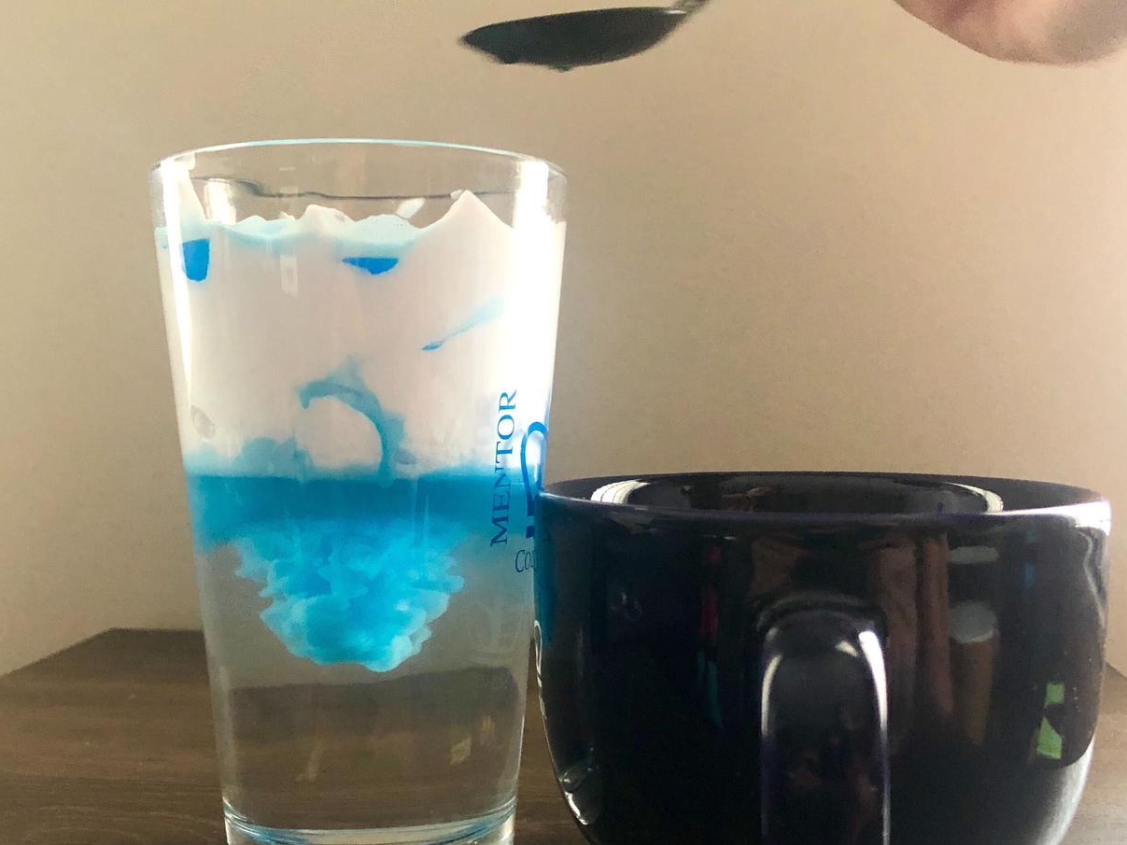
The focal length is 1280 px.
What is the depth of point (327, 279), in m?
0.264
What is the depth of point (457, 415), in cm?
27.5
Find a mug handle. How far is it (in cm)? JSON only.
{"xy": [824, 778], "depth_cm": 21.0}
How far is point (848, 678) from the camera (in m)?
0.208
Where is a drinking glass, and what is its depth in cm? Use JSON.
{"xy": [365, 499], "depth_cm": 27.2}
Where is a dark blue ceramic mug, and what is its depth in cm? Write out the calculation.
Pixel: (822, 692)
Endpoints: (540, 675), (1094, 705)
Size in pixels = sqrt((1094 - 540)^2 + (705 - 675)^2) = 555 px
Physical size ≈ 9.6 cm
Distance from the camera = focal length * physical size / size in pixels = 1280 * 9.6 / 555 = 22.1 cm
